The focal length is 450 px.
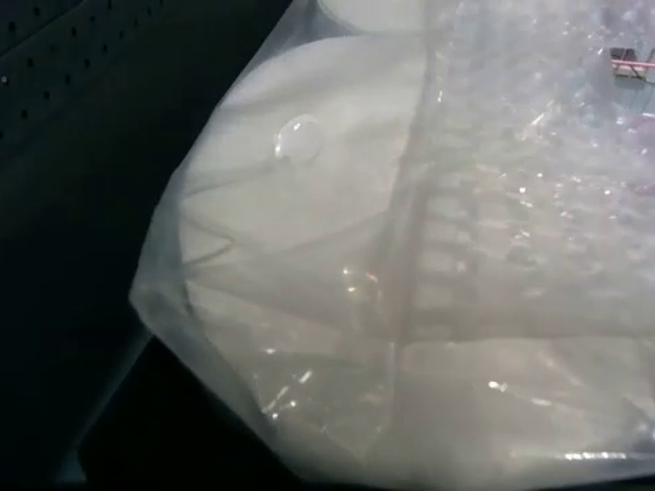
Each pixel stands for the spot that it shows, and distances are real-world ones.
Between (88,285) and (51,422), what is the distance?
0.07 m

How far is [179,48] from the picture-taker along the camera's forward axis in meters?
0.39

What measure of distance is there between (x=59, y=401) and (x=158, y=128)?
196 mm

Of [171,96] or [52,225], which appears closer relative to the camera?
[52,225]

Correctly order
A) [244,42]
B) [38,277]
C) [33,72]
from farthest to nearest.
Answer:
1. [244,42]
2. [33,72]
3. [38,277]

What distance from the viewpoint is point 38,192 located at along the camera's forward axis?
0.943ft

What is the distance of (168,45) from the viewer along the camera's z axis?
1.295 feet

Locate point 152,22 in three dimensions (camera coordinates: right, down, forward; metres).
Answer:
(-0.158, -0.202, 0.416)

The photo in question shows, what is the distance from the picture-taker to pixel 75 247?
0.849 feet

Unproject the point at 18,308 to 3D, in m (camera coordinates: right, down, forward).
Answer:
(-0.158, 0.033, 0.237)

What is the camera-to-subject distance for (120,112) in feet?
1.11

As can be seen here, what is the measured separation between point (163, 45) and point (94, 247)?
8.68 inches

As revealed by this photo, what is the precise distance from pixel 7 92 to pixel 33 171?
0.173ft

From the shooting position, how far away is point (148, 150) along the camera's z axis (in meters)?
0.31

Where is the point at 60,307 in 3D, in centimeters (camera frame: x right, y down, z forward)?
(-13.7, 3.2, 23.7)

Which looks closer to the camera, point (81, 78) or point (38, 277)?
point (38, 277)

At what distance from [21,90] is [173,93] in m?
0.10

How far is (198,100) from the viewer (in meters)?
0.35

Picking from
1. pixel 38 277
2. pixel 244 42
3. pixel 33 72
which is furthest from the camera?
pixel 244 42

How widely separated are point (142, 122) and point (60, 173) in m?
0.07

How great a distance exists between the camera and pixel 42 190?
288 millimetres

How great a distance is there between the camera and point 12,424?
20.3 centimetres
